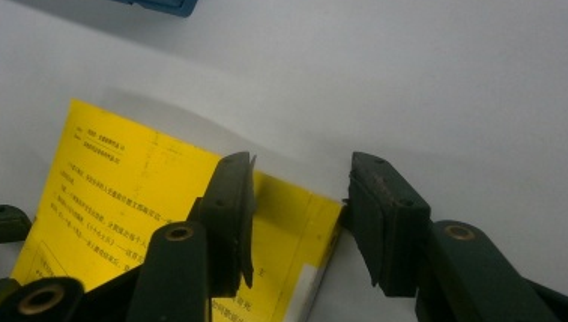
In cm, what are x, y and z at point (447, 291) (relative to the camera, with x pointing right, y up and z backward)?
(2.9, -2.3, -5.9)

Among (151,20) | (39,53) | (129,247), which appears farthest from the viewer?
(39,53)

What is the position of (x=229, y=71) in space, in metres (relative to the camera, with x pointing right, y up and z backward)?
(-0.024, 0.039, -0.143)

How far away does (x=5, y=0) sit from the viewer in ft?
0.845

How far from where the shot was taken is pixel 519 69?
97mm

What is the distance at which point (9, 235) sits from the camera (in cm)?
18.4

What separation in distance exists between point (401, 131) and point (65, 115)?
0.626 feet

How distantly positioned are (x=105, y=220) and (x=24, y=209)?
0.275 feet

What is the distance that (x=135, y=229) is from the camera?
136 mm

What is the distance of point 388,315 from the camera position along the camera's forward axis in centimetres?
10.0

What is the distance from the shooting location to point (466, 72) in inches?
4.05

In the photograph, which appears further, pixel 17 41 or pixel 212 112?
pixel 17 41

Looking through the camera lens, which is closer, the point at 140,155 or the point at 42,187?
the point at 140,155

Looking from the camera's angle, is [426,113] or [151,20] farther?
[151,20]

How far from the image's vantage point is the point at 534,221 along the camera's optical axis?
8.9cm

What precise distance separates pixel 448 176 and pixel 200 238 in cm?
7.5

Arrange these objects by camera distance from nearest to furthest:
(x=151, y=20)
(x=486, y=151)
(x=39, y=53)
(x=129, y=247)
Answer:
(x=486, y=151) < (x=129, y=247) < (x=151, y=20) < (x=39, y=53)

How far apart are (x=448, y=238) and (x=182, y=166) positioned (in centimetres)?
10.4

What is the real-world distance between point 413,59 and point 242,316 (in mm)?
107

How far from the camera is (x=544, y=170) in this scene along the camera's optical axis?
9.0 centimetres

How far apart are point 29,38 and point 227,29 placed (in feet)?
0.594

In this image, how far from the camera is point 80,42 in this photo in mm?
198

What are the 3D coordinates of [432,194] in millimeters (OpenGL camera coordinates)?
(45, -10, -101)
